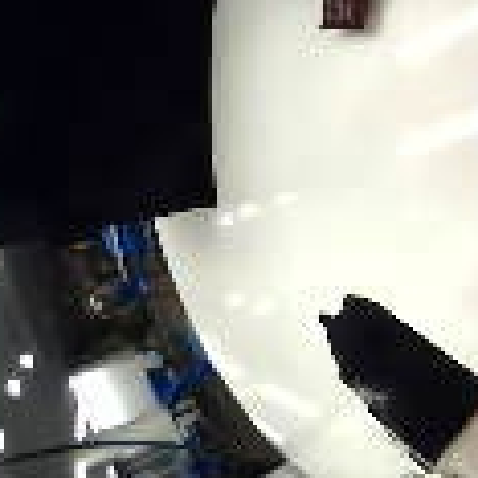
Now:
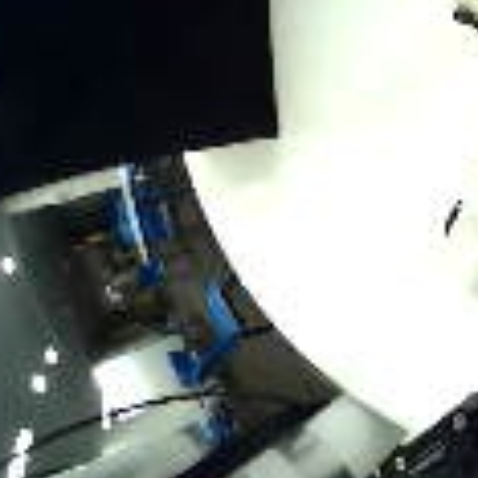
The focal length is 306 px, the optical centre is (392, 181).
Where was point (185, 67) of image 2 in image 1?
[115, 135]
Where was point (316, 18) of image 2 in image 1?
[247, 87]
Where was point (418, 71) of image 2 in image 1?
[334, 175]
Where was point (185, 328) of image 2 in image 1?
[164, 346]
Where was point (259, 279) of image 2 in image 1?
[209, 336]
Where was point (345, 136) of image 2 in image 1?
[269, 226]
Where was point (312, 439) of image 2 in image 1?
out of view
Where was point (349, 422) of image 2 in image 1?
out of view
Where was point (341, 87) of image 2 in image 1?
[265, 172]
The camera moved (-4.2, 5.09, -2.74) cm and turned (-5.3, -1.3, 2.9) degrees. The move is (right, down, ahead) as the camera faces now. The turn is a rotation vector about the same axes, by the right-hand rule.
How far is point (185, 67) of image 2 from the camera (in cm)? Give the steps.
Same point in image 1: (115, 135)
Lens distortion: too large to triangulate
Depth by eye ≈ 20.9 cm
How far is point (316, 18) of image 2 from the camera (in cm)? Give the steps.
Same point in image 1: (247, 87)
Lens distortion: too large to triangulate
Depth by eye ≈ 22.5 cm
